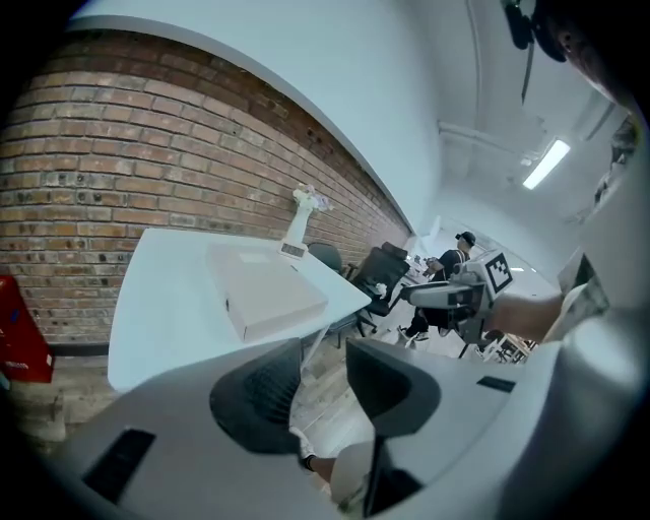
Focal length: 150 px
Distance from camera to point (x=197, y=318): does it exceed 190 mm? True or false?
true

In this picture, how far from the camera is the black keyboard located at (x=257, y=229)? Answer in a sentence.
This photo doesn't show any black keyboard.

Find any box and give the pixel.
(x=267, y=288)

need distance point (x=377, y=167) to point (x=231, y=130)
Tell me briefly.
About 957 mm.

